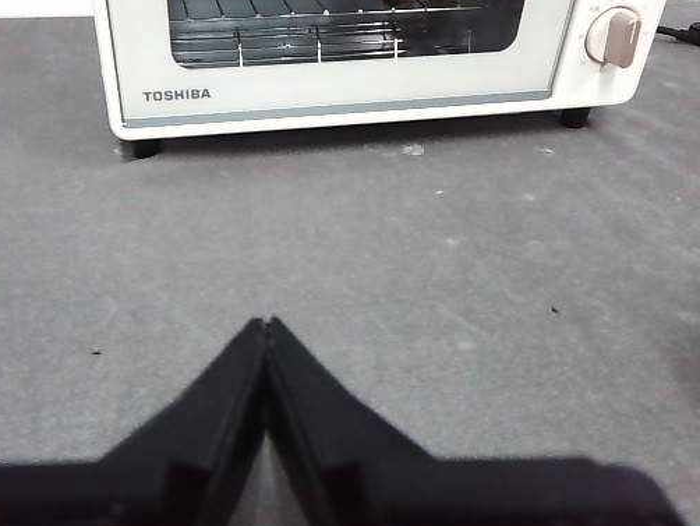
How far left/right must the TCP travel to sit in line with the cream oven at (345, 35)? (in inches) 1.9 inches right
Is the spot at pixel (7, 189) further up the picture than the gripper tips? Yes
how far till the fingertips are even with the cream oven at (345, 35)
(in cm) Approx. 30.2 centimetres
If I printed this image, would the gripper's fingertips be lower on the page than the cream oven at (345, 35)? Yes
